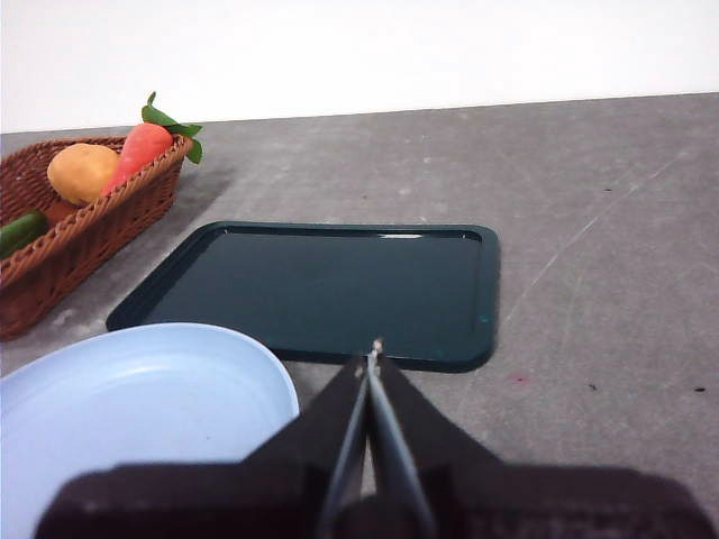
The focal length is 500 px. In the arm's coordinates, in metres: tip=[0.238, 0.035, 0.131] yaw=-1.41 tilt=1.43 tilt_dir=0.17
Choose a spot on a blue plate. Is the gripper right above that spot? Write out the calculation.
Blue plate: at (136, 405)
Where the gripper would land: below the picture
Error right in the picture ≈ -0.147 m
Error up in the picture ≈ 0.130 m
Picture right, in the arm's axes = (cos(yaw), sin(yaw)) = (cos(-1.41), sin(-1.41)) = (0.160, -0.987)
Picture up, in the arm's axes = (-sin(yaw), cos(yaw)) = (0.987, 0.160)
Move = error right × picture right + error up × picture up = -0.147 × (0.160, -0.987) + 0.130 × (0.987, 0.160) = (0.105, 0.166) m
New position = tip + move = (0.238, 0.035) + (0.105, 0.166) = (0.343, 0.201) m
Length of the move = √(0.105² + 0.166²) = 0.196 m
Lined up (within 0.02 m)? 0.196 ≥ 0.02, so no
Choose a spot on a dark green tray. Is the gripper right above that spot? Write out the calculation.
Dark green tray: at (327, 286)
Where the gripper would land: below the picture
Error right in the picture ≈ -0.038 m
Error up in the picture ≈ 0.231 m
Picture right, in the arm's axes = (cos(yaw), sin(yaw)) = (cos(-1.41), sin(-1.41)) = (0.160, -0.987)
Picture up, in the arm's axes = (-sin(yaw), cos(yaw)) = (0.987, 0.160)
Move = error right × picture right + error up × picture up = -0.038 × (0.160, -0.987) + 0.231 × (0.987, 0.160) = (0.222, 0.074) m
New position = tip + move = (0.238, 0.035) + (0.222, 0.074) = (0.460, 0.109) m
Length of the move = √(0.222² + 0.074²) = 0.234 m
Lined up (within 0.02 m)? 0.234 ≥ 0.02, so no
